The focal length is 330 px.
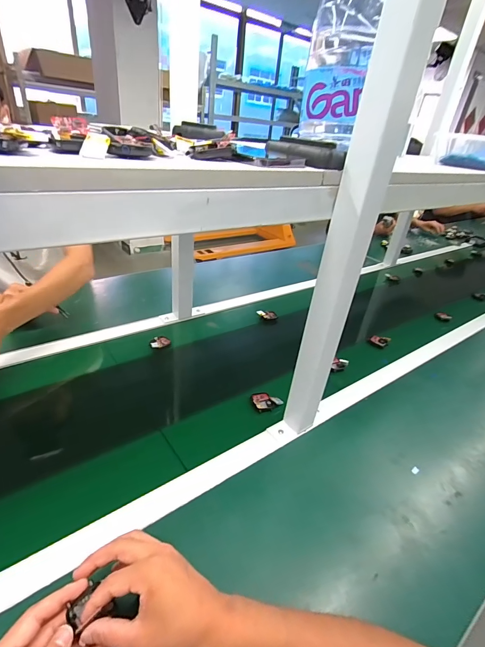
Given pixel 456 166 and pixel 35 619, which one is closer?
pixel 35 619

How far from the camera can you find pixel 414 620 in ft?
1.204

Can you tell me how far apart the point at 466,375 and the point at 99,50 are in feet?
8.572

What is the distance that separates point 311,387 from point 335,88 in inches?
15.60

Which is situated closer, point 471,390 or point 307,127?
point 307,127

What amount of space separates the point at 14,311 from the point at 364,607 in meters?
0.723

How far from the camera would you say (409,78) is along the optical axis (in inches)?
12.91

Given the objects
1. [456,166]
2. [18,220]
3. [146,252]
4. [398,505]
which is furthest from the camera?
[146,252]

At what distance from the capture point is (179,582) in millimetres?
298

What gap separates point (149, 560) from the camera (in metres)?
0.304

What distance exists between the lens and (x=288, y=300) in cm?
88.2

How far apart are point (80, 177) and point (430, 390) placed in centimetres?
75.7

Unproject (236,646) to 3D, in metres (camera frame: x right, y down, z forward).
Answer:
(-0.005, 0.277, 0.279)

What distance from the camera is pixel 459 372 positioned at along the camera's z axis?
74.8 cm

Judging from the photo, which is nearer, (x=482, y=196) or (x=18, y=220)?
(x=18, y=220)

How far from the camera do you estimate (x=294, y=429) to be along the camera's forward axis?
572 millimetres

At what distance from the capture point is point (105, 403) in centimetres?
124.7

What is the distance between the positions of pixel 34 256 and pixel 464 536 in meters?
1.072

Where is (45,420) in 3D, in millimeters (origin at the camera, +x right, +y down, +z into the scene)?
(-675, 331, 1121)

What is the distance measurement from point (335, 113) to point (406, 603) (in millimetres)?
581

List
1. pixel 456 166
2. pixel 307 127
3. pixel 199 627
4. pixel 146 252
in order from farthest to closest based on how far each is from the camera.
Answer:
pixel 146 252 → pixel 456 166 → pixel 307 127 → pixel 199 627

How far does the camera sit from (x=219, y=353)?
2.975 ft

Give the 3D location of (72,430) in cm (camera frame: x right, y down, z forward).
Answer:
(-61.7, 38.8, 118.8)
